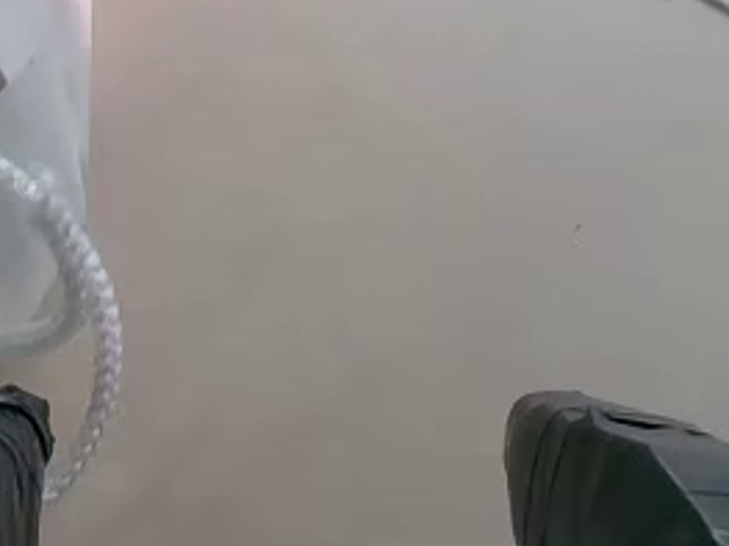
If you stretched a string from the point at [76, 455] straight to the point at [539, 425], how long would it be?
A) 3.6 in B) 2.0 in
B
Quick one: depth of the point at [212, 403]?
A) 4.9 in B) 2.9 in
A
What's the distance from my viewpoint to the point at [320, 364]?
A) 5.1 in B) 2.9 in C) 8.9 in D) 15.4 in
A
